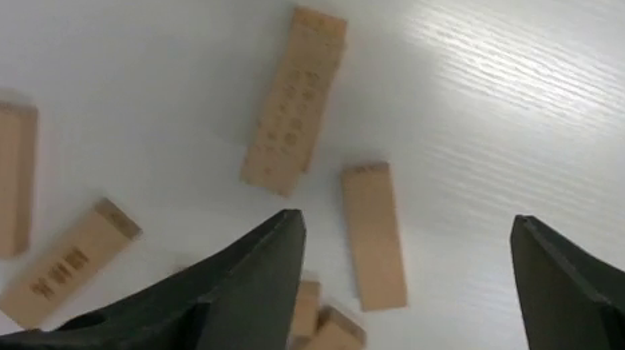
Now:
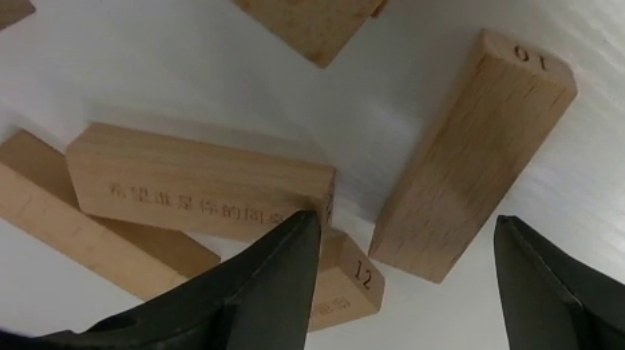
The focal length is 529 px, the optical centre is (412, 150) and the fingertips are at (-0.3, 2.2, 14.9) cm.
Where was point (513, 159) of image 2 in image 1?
[395, 217]
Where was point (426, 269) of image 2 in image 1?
[393, 300]
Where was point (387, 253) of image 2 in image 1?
[362, 303]
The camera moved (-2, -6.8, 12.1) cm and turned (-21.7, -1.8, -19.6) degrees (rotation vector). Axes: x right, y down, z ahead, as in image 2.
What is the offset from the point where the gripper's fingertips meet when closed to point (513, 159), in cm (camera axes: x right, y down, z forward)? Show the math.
Match in image 1: (395, 217)
Lens distortion: small
With the camera's turn undone = (395, 217) rotated by (21.7, 1.8, 19.6) degrees = (424, 10)
Shift in y = 10 - 159 = -149 px
Pixels from centre = 10 - 150 = -140 px
Depth = (focal length * move down - pixels from centre * move ahead) / shift = (529 * (-6.8) - (-140) * 12.1) / (-149) = (-3597.2 - (-1694)) / (-149) = -1903.2 / (-149) = 12.8 cm
Right of the camera = (x - centre x) * depth / focal length = (513 - 412) * 12.8 / 529 = 2.4 cm
Down from the camera = (y - centre y) * depth / focal length = (159 - 150) * 12.8 / 529 = 0.2 cm
Offset = (right, down, depth) - fingertips = (2.4, 0.2, 12.8) - (-0.3, 2.2, 14.9) = (2.7, -2.0, -2.1) cm
Between the fingers? no
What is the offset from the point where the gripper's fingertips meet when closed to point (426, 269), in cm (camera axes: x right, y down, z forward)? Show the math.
Match in image 1: (393, 300)
Lens distortion: small
With the camera's turn undone = (393, 300) rotated by (21.7, 1.8, 19.6) degrees = (396, 88)
Shift in y = 88 - 269 = -181 px
Pixels from centre = 88 - 150 = -62 px
Depth = (focal length * move down - pixels from centre * move ahead) / shift = (529 * (-6.8) - (-62) * 12.1) / (-181) = (-3597.2 - (-750.2)) / (-181) = -2847 / (-181) = 15.7 cm
Right of the camera = (x - centre x) * depth / focal length = (426 - 412) * 15.7 / 529 = 0.4 cm
Down from the camera = (y - centre y) * depth / focal length = (269 - 150) * 15.7 / 529 = 3.5 cm
Offset = (right, down, depth) - fingertips = (0.4, 3.5, 15.7) - (-0.3, 2.2, 14.9) = (0.7, 1.3, 0.8) cm
Between the fingers? maybe
